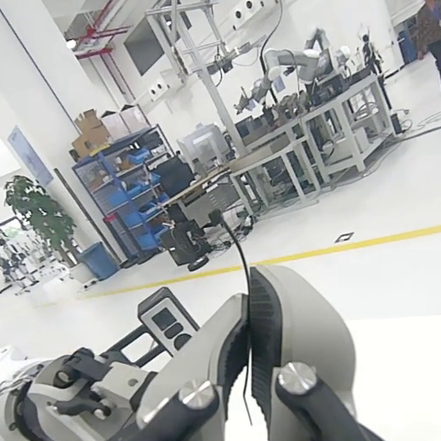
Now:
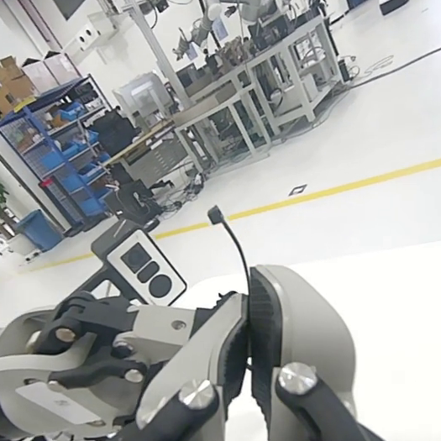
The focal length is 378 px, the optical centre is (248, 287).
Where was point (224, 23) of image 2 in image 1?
[283, 80]
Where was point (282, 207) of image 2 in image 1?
[327, 253]
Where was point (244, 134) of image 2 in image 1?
[295, 181]
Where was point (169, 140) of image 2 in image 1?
[223, 184]
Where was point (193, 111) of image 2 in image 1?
[248, 159]
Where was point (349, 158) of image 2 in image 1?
[397, 208]
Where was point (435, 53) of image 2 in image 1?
out of view
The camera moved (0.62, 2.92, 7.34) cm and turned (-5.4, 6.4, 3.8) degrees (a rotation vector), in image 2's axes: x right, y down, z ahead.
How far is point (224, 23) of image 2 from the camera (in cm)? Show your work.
Same point in image 1: (283, 80)
Lens distortion: small
Without the rotation = (283, 80) rotated by (5.4, -6.4, -3.8) degrees = (226, 31)
Shift in y = 31 − 23 = 8 px, too small to triangulate
Depth ≈ 362.8 cm
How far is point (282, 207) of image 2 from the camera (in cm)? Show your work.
Same point in image 1: (327, 253)
Lens distortion: small
Without the rotation = (327, 253) rotated by (5.4, -6.4, -3.8) degrees = (281, 214)
Shift in y = 214 − 207 = 7 px, too small to triangulate
Depth ≈ 256.1 cm
